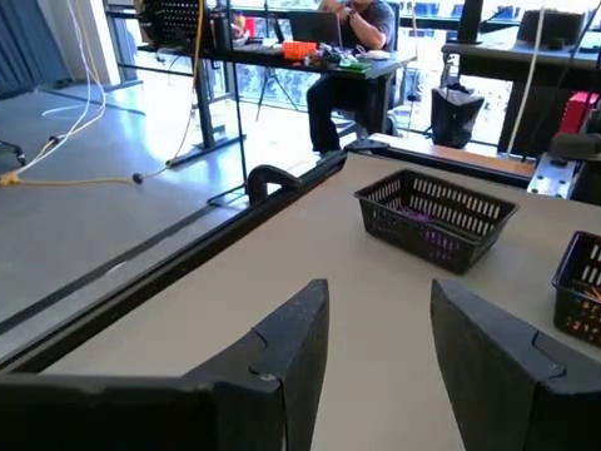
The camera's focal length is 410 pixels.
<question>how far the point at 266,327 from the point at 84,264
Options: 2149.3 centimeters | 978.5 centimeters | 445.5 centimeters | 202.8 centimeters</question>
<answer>202.8 centimeters</answer>
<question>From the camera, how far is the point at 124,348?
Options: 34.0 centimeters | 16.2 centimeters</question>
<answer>34.0 centimeters</answer>
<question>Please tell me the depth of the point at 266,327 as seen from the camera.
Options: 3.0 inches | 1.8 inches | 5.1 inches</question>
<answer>3.0 inches</answer>
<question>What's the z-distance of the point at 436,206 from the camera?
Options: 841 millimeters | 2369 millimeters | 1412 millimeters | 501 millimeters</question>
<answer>501 millimeters</answer>
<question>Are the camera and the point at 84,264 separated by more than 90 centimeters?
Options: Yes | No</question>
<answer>Yes</answer>
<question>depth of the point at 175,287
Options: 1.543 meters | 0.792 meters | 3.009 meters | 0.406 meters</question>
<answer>0.406 meters</answer>
